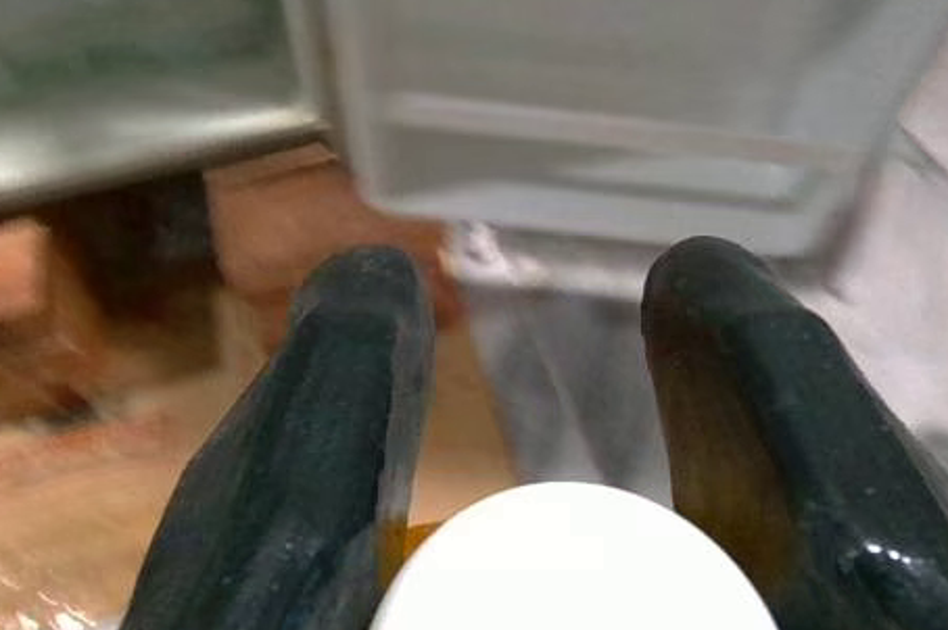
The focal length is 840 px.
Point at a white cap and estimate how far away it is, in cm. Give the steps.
Position in the image: (579, 612)
Edges: (383, 609), (765, 609)
Span in the image = 765 - 383 = 382 px
Actual span ~ 2.7 cm
Distance = focal length * actual span / span in the image = 840 * 2.7 / 382 = 5.9 cm
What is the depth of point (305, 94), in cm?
79.1
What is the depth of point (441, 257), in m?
0.815
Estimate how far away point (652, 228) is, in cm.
68.5
